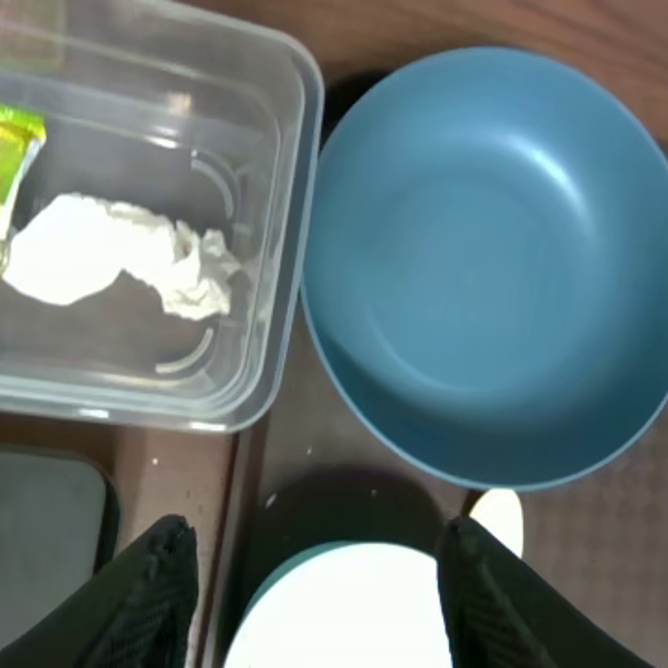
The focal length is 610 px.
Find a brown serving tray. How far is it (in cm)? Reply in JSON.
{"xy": [641, 535], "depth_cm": 33.8}
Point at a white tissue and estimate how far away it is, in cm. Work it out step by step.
Pixel: (93, 238)
Opposite edges: (14, 239), (228, 279)
Span in the image = √((228 - 14)² + (279 - 239)²) = 218 px
Real span ≈ 8.7 cm
Depth = focal length · real span / span in the image = 610 · 8.7 / 218 = 24.3 cm
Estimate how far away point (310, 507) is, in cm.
29.5
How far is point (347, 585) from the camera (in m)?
0.274
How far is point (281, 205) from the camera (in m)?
0.206
